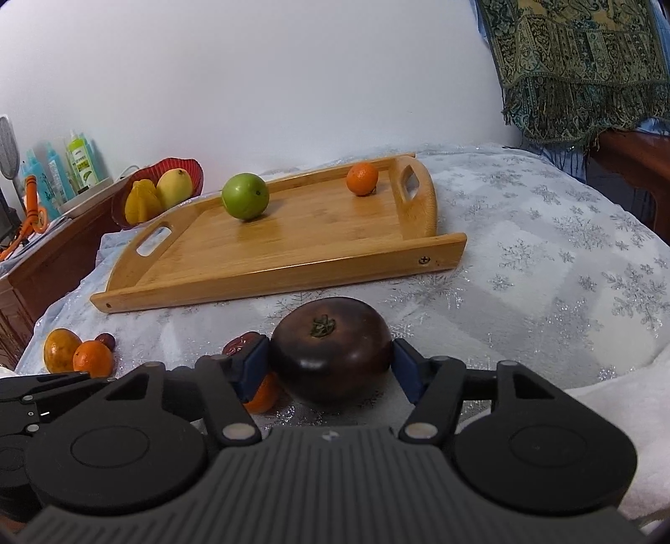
Of the red bowl and the pale snowflake cloth at (559,284), the shallower in depth is the pale snowflake cloth.
The width across the dark round fruit at (331,352) works out to 5.3 cm.
The depth of the dark round fruit at (331,352) is 12.3 cm.
